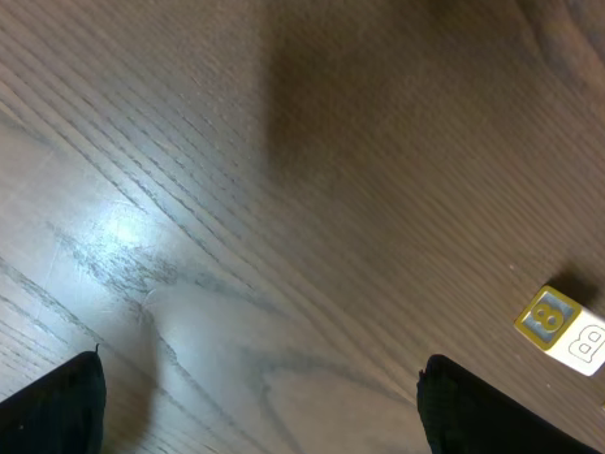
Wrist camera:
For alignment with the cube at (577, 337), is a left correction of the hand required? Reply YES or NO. NO.
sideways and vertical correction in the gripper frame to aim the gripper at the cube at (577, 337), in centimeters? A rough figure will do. right by 16 / down by 7
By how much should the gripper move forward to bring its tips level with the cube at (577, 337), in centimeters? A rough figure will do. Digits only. 9
